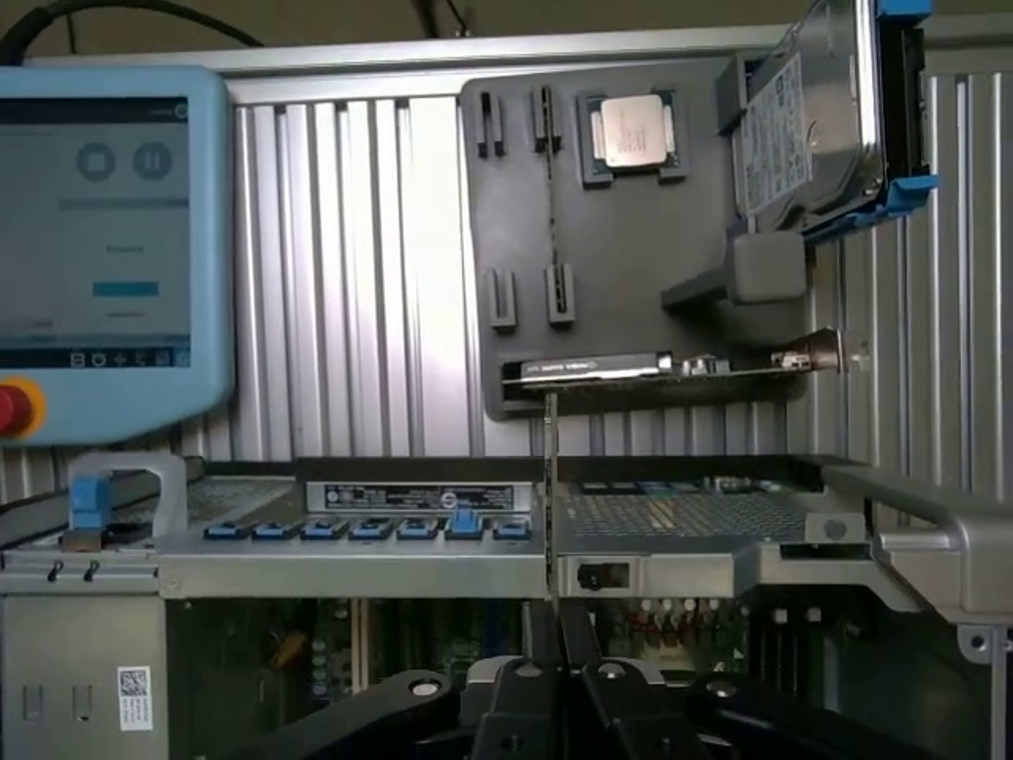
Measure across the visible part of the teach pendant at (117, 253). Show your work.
Actual size ≈ 22.3 cm
Endpoints: (117, 68), (117, 440)
Apparent size = 440 − 68 = 372 px
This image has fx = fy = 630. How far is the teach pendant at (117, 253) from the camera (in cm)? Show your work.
Distance from the camera = focal length × actual size / apparent size = 630 × 22.3 / 372 = 37.8 cm
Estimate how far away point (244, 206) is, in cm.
40.2
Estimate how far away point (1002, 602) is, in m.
0.234
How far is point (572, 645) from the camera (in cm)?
12.1
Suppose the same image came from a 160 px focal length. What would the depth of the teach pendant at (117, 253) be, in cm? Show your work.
Distance from the camera = focal length × actual size / apparent size = 160 × 22.3 / 372 = 9.6 cm
